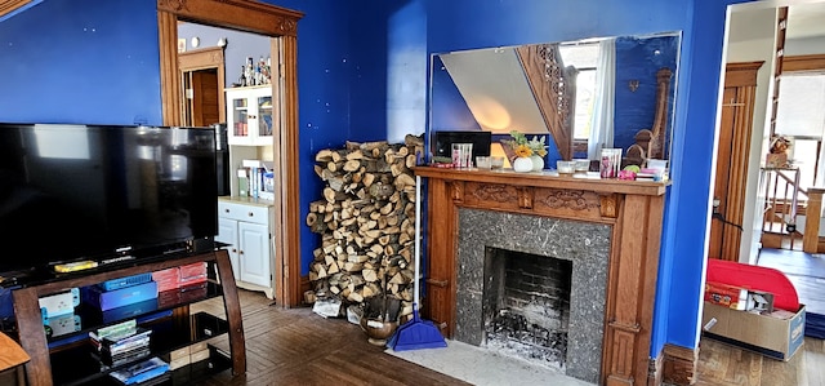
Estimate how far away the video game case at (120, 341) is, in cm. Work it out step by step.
Edges: (91, 340), (151, 334)
Physical span ~ 29.5 cm
Span in the image = sqrt((151 - 91)**2 + (340 - 334)**2) = 60 px
Focal length ~ 490 px
Distance from the camera = focal length * physical span / span in the image = 490 * 29.5 / 60 = 240.9 cm
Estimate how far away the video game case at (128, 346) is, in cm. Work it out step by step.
Edges: (100, 351), (150, 343)
Physical span ~ 24.7 cm
Span in the image = sqrt((150 - 100)**2 + (351 - 343)**2) = 51 px
Distance from the camera = focal length * physical span / span in the image = 490 * 24.7 / 51 = 237.3 cm
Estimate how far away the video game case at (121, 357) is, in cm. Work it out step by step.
Edges: (93, 356), (150, 351)
Physical span ~ 27.8 cm
Span in the image = sqrt((150 - 93)**2 + (356 - 351)**2) = 57 px
Distance from the camera = focal length * physical span / span in the image = 490 * 27.8 / 57 = 239.0 cm
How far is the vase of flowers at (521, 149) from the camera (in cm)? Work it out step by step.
Edges: (503, 147), (547, 147)
Physical span ~ 25.2 cm
Span in the image = 547 - 503 = 44 px
Distance from the camera = focal length * physical span / span in the image = 490 * 25.2 / 44 = 280.6 cm
